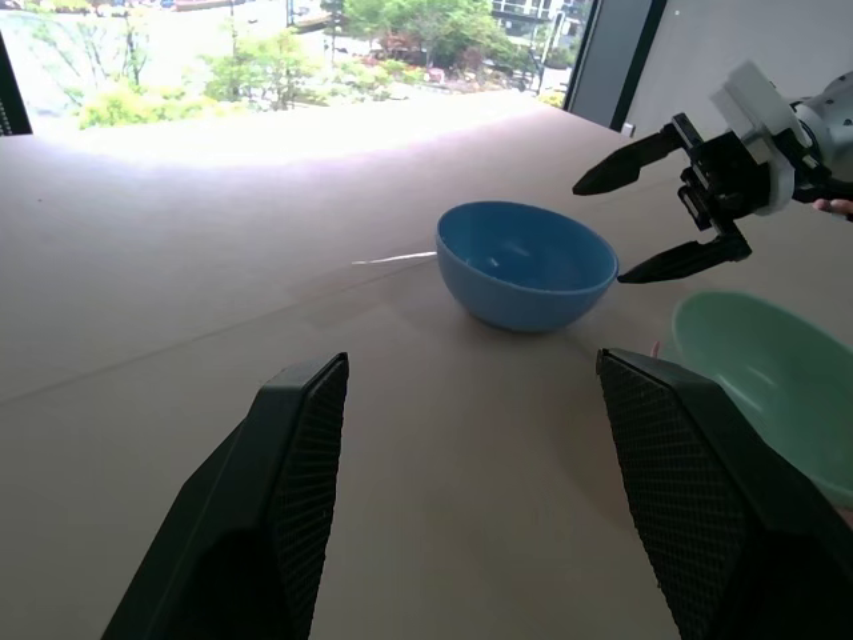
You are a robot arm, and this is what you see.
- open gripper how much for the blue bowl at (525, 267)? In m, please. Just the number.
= 0.107
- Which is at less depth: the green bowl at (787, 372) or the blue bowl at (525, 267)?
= green bowl
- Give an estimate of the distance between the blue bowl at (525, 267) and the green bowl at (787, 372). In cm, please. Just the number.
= 18.5
